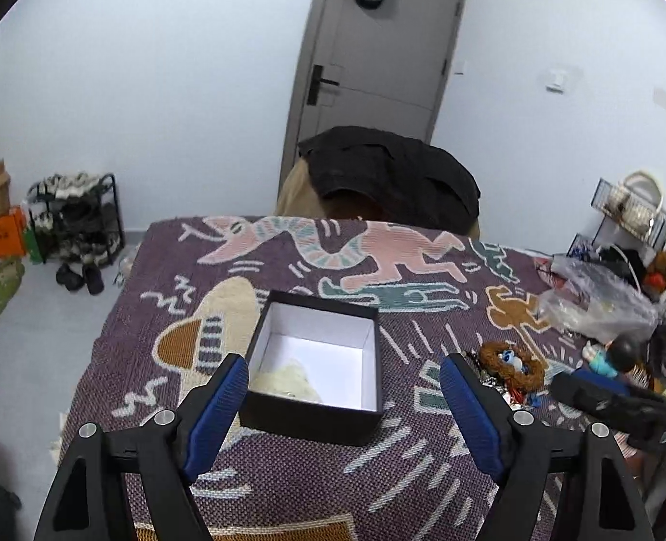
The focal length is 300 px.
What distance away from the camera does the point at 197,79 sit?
1200 millimetres

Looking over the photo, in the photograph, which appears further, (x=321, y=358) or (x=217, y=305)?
(x=217, y=305)

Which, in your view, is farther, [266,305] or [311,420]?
[266,305]

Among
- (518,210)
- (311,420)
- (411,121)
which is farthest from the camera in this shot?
(411,121)

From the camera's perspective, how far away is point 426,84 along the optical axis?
1.482 m

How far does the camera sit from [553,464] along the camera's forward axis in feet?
0.161

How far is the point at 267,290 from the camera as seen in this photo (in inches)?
14.36

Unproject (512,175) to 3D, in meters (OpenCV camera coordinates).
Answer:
(0.788, -0.426, 1.094)

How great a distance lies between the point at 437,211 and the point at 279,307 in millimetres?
528

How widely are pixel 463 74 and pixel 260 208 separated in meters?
1.468

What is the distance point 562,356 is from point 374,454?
34.7cm

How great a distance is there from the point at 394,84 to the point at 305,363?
1703 mm

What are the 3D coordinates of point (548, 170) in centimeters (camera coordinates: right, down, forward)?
(84.2, -40.2, 89.5)

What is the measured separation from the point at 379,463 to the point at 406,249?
0.367 metres

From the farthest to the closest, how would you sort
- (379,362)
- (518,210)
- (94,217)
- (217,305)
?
1. (94,217)
2. (518,210)
3. (217,305)
4. (379,362)

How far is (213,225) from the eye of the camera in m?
0.435

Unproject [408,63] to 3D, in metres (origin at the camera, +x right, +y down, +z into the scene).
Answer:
(0.428, -1.213, 1.383)

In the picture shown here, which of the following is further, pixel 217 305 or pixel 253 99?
pixel 253 99

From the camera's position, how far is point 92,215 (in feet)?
4.113

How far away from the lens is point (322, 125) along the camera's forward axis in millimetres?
1526

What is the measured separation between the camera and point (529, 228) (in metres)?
1.018

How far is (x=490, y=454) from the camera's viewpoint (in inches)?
2.33

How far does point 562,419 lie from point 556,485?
0.099 m
